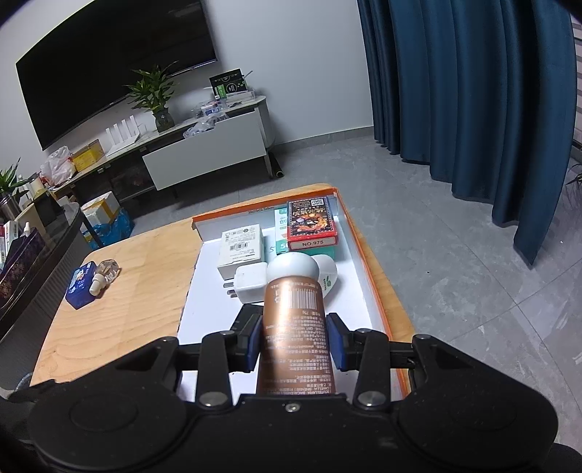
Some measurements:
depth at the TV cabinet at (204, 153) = 119 cm.
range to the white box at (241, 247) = 35 cm.
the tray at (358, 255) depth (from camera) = 29 cm.
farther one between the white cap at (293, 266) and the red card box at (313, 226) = The red card box.
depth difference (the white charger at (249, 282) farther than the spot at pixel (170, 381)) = 23 cm.
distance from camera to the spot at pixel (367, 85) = 146 cm.
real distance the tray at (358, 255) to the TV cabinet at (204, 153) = 114 cm.
